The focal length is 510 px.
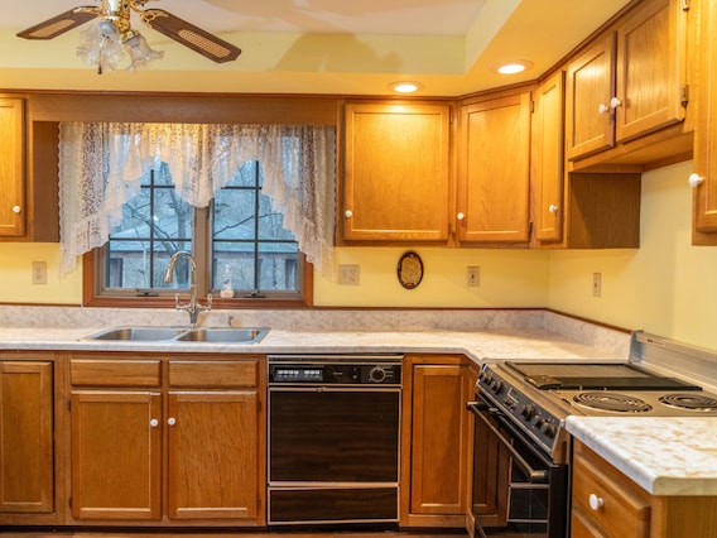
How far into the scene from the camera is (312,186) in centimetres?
288

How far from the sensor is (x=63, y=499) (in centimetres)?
234

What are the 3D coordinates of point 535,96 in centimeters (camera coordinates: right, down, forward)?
(83, -81, 242)

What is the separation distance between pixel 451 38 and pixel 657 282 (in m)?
1.39

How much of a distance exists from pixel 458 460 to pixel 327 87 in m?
1.93

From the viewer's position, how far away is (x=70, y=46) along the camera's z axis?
2.29m

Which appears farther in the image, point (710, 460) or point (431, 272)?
point (431, 272)

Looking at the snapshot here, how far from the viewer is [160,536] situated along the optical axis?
7.80 ft

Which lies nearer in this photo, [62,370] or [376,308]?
[62,370]

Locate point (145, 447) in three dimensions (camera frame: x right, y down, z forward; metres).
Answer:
(-0.99, 0.83, 2.33)

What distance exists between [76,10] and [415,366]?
6.26 ft

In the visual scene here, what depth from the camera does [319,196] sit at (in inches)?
113

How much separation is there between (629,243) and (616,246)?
5 centimetres

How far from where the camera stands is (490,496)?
6.48 feet

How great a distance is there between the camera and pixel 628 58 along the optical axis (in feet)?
5.67

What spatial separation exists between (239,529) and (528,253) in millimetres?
2161

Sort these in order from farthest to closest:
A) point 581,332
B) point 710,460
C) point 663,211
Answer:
point 581,332
point 663,211
point 710,460

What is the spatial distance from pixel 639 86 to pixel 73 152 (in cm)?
275

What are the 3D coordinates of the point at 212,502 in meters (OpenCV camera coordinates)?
(-0.68, 1.09, 2.36)

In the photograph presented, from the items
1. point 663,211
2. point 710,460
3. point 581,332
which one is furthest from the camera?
point 581,332

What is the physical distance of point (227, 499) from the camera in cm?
236

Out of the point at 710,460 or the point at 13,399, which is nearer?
the point at 710,460

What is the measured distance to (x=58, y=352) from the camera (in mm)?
2321
